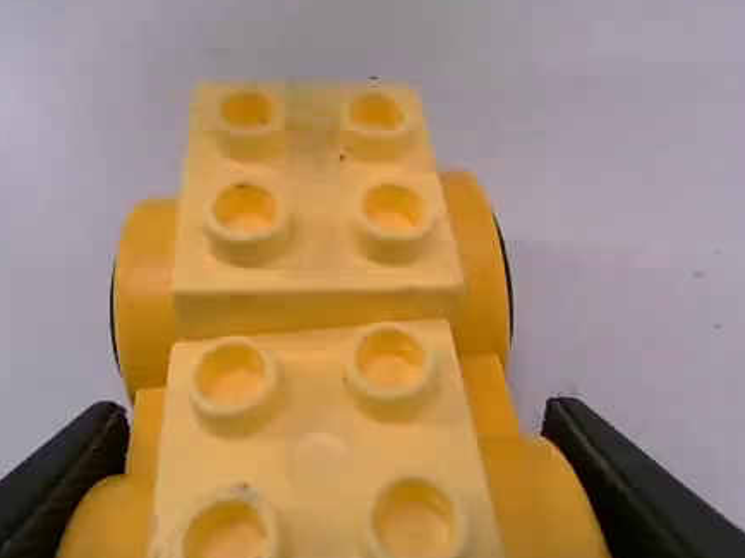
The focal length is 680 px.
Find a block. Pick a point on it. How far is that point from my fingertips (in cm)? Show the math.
Where the fingertips would meet: at (346, 440), depth ≈ 9.5 cm
Block: at (323, 473), depth ≈ 6.8 cm
Ahead = object depth - fingertip depth = 6.8 - 9.5 = -2.7 cm
Right of the fingertips ≈ -0.3 cm
Down from the fingertips ≈ -0.7 cm
Distance = √(ahead² + right² + down²) = √((-2.7)² + (-0.3)² + (-0.7)²) = 2.8 cm
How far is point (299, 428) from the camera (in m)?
0.071
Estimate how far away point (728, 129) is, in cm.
15.6
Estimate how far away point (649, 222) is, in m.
0.138
